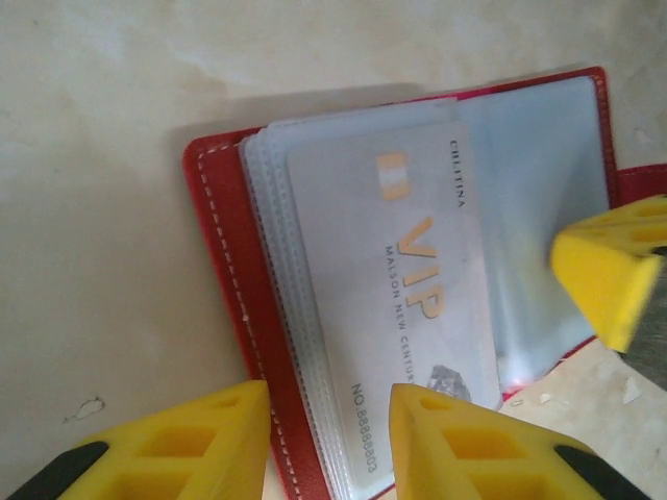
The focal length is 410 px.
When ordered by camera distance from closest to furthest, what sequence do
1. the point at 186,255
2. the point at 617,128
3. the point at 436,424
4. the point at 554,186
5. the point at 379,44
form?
the point at 436,424 < the point at 186,255 < the point at 379,44 < the point at 554,186 < the point at 617,128

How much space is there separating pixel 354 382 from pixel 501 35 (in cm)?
12.2

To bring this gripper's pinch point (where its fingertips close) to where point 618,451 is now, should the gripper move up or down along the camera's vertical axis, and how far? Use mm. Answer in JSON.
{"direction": "down", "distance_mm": 55}

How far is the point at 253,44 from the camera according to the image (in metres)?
0.097

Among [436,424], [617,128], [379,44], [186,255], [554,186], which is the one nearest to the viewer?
[436,424]

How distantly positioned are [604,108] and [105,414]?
7.73 inches

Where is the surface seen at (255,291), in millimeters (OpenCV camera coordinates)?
(-16, 9, 94)

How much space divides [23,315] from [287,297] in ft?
0.170

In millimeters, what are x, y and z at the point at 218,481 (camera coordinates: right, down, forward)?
(-15, 31, 56)

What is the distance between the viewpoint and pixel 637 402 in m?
0.188

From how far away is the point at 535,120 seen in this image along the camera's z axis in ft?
0.445

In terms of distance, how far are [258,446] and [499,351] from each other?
8.2 cm

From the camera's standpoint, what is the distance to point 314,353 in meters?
0.096

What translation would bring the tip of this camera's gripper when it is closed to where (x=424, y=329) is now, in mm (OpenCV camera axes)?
(25, -14, 16)

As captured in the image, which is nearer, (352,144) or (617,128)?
(352,144)

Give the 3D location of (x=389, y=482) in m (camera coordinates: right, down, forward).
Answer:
(0.017, 0.061, 0.108)

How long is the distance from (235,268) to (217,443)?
3.9 centimetres

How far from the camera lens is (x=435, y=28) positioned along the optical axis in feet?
0.402

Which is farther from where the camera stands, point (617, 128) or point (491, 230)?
point (617, 128)

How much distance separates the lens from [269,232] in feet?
0.297

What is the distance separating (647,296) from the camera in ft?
0.357

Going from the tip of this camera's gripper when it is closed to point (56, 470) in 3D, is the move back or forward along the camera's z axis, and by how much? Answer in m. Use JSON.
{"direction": "back", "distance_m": 0.037}

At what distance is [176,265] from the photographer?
0.091 m

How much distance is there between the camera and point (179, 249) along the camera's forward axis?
91mm

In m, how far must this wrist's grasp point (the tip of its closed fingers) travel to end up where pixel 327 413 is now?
0.007

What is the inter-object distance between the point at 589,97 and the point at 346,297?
127 millimetres

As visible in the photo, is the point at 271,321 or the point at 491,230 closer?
the point at 271,321
